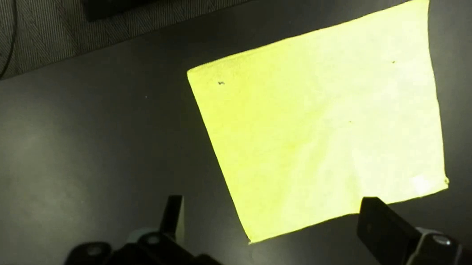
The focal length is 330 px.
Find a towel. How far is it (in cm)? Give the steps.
Pixel: (321, 120)
Edges: (217, 159), (436, 92)
Apparent size = sqrt((436 - 217)^2 + (159 - 92)^2) = 229 px
Actual size: about 36.1 cm
Distance = focal length * actual size / apparent size = 330 * 36.1 / 229 = 52.0 cm
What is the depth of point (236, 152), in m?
0.541
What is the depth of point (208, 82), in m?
0.504
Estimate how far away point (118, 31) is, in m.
1.212
